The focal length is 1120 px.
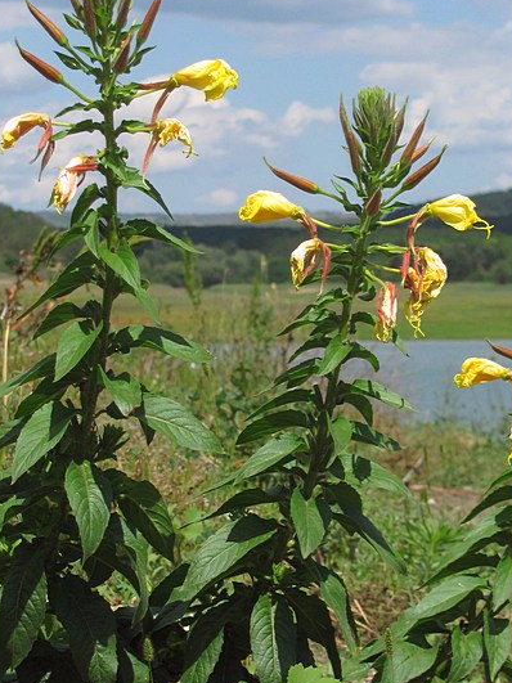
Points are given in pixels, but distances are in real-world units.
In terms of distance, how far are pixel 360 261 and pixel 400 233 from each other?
430mm

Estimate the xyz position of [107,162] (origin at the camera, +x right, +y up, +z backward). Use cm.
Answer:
(-33, 40, -255)

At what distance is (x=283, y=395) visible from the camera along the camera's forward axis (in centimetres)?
267

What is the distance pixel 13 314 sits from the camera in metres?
6.30

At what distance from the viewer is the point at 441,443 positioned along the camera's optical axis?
967cm

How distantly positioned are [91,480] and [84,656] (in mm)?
426

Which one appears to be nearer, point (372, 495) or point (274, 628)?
point (274, 628)

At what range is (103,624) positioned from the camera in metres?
2.62

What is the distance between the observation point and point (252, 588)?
2.80 m

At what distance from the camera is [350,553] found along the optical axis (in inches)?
204

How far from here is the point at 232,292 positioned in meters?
9.98

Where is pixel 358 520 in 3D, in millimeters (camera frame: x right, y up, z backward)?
(246, -429, -2670)

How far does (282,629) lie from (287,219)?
100cm

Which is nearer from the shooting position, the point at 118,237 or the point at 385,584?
the point at 118,237

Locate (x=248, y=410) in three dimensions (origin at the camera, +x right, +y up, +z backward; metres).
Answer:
(-0.04, -0.38, -6.11)

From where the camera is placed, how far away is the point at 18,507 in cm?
259

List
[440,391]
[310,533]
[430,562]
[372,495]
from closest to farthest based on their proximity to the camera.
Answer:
[310,533], [430,562], [372,495], [440,391]

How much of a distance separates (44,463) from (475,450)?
763cm

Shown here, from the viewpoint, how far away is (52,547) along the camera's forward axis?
8.89ft

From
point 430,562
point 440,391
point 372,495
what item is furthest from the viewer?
point 440,391

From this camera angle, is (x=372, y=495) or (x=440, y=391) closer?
(x=372, y=495)

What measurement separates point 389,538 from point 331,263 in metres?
2.98

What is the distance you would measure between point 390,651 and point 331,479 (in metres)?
0.44
